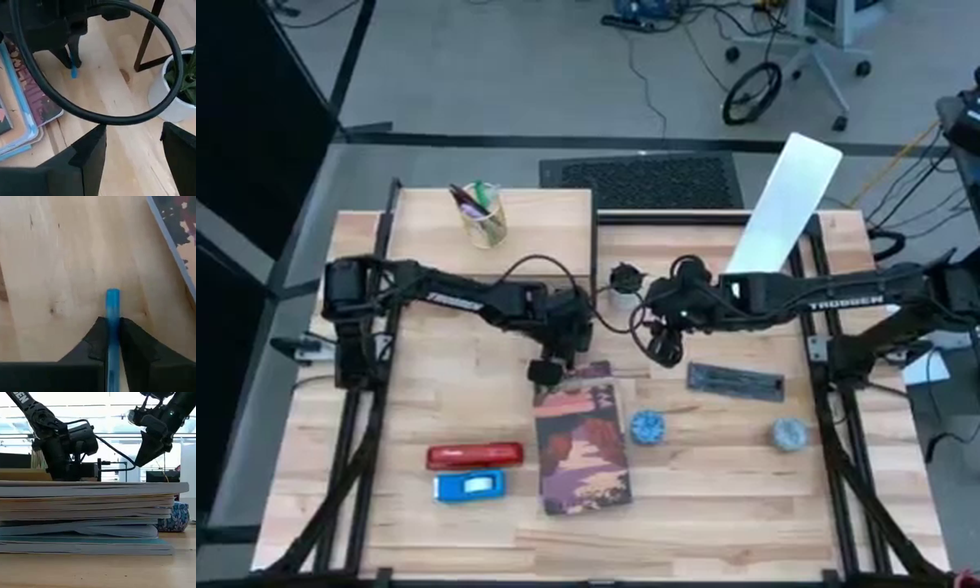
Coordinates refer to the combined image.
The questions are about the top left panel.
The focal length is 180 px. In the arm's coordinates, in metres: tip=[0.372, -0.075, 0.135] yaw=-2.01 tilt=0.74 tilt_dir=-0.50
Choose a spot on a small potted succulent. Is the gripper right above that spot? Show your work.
Small potted succulent: at (194, 79)
Going straight down, the gripper lands at: (119, 150)
Gap right in the image ≈ 0.074 m
Gap up in the image ≈ 0.064 m
Image right, in the arm's axes = (cos(yaw), sin(yaw)) = (cos(-2.01), sin(-2.01)) = (-0.425, -0.905)
Image up, in the arm's axes = (-sin(yaw), cos(yaw)) = (0.905, -0.425)
Move = gap right * image right + gap up * image up = 0.074 * (-0.425, -0.905) + 0.064 * (0.905, -0.425) = (0.026, -0.094) m
Target = tip + move = (0.372, -0.075) + (0.026, -0.094) = (0.398, -0.169) m
Length of the move = sqrt(0.026^2 + (-0.094)^2) = 0.098 m
Lined up (within 0.02 m)? 0.098 >= 0.02, so no
